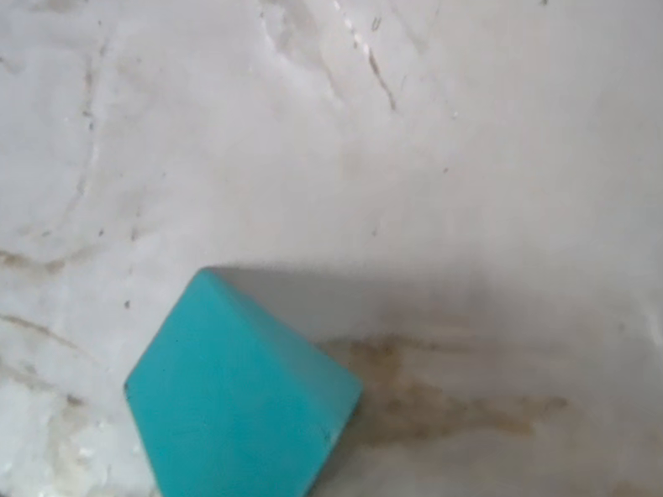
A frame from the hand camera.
Question: Along the viewing direction, how far away is the point at (549, 297)? Report lengths in centimeters. No need to be exact.
Answer: 11 centimetres

Question: Along the viewing direction, how far away is the point at (235, 16)? Report lengths in centimeters. No need to be exact.
Answer: 12 centimetres

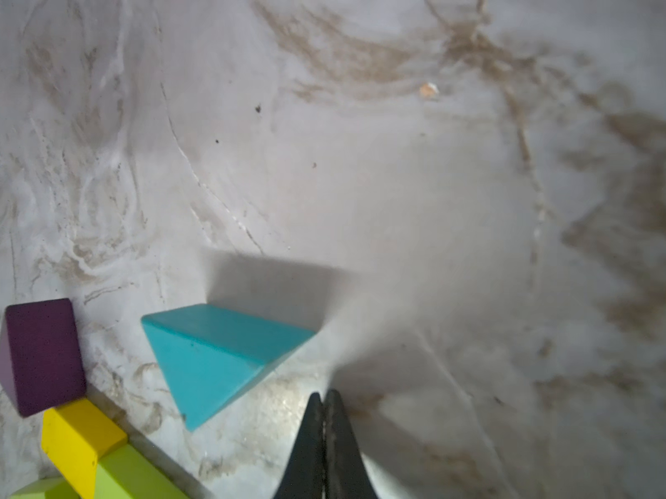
Question: Along the viewing direction, how far away is the point at (574, 312)? Report lengths in centimeters. No need to be exact.
Answer: 7 centimetres

Question: Along the viewing direction, how far away is the point at (588, 80)? Report lengths in centimeters. No need to be exact.
Answer: 7 centimetres

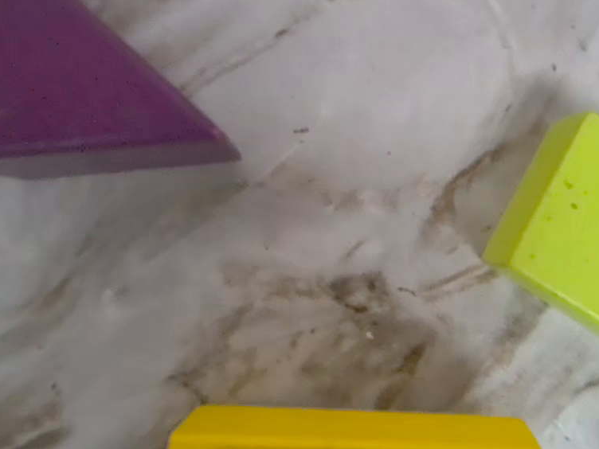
Question: Along the viewing direction, how far away is the point at (431, 302)? Report lengths in centimeters. No need to be exact.
Answer: 10 centimetres

Question: Along the viewing direction, how far away is the point at (546, 121)? Report lengths in centimeters. No need to be exact.
Answer: 10 centimetres

